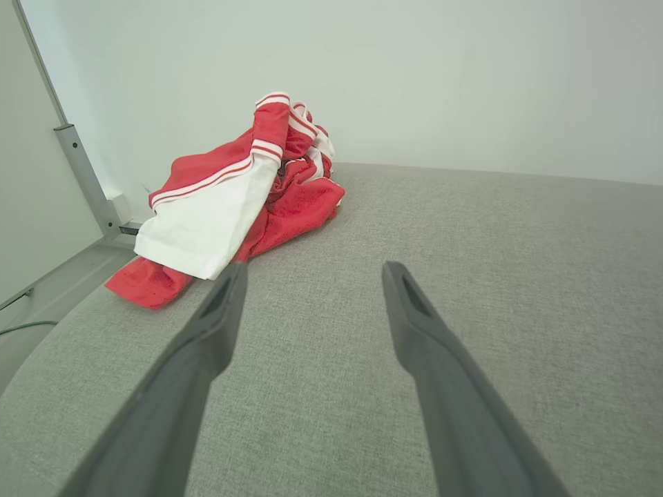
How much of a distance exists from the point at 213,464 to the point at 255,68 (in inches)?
27.28

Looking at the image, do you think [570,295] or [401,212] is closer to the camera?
[570,295]

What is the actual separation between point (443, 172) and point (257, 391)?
371 mm

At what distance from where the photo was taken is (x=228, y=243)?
11.23 inches

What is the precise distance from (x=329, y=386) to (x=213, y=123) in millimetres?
709

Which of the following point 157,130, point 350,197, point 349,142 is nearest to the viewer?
point 350,197

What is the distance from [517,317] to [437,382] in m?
0.198

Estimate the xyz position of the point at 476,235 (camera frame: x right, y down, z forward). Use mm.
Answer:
(132, -12, 319)

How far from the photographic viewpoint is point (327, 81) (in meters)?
0.651

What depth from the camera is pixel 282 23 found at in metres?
0.621

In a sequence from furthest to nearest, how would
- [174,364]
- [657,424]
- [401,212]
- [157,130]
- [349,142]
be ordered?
1. [157,130]
2. [349,142]
3. [401,212]
4. [657,424]
5. [174,364]

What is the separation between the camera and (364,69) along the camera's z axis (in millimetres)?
626

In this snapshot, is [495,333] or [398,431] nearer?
[398,431]

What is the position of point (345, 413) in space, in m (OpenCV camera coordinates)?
(0.008, 0.101, 0.201)

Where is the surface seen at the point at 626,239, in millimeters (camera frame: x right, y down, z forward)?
(257, -7, 301)

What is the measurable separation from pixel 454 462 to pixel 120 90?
98.2cm

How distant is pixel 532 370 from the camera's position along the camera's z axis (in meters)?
0.210

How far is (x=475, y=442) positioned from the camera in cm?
6.1

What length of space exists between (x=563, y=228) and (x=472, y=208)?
0.083 meters

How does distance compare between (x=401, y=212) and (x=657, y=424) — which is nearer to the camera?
(x=657, y=424)

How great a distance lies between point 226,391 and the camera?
0.710 feet

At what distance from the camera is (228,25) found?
0.644 metres

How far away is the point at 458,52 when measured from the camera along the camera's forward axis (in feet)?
1.887
